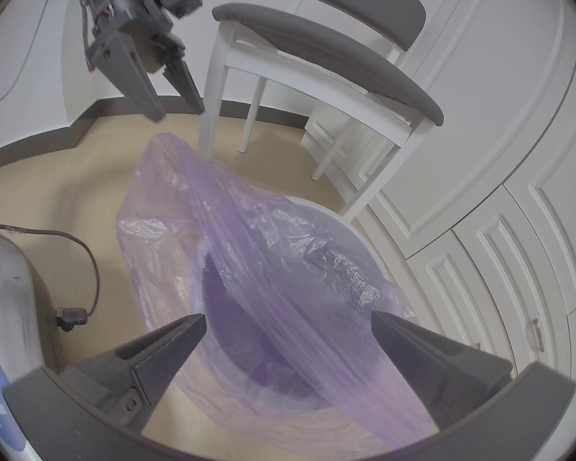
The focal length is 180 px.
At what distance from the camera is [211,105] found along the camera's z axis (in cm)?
24.3

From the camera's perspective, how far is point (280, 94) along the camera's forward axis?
2.780ft

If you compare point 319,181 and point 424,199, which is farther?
point 319,181

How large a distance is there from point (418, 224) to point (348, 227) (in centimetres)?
39.1

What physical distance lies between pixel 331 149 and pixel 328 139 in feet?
0.527

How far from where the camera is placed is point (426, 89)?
0.362 metres

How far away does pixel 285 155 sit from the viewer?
78.8cm

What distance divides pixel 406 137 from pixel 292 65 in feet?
0.696

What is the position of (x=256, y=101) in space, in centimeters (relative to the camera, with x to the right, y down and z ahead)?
(-10.7, -44.0, 52.6)

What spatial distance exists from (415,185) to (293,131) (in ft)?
2.585

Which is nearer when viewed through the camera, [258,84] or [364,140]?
[258,84]

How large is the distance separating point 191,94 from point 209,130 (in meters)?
0.125

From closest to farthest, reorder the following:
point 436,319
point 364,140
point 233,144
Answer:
point 436,319
point 364,140
point 233,144

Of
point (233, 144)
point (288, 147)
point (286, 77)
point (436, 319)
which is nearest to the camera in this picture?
point (286, 77)

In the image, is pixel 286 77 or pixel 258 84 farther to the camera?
pixel 258 84

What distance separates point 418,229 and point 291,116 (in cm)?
94.2

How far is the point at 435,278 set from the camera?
1.438 ft

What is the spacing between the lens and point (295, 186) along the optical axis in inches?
26.34

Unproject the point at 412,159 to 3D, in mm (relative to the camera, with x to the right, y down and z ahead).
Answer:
(384, -216, 463)

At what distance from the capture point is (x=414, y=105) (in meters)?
0.192

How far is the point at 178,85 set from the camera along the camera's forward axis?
0.147m

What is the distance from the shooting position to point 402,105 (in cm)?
27.0

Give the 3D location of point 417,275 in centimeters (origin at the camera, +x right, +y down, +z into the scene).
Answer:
(41.1, 14.4, 49.0)
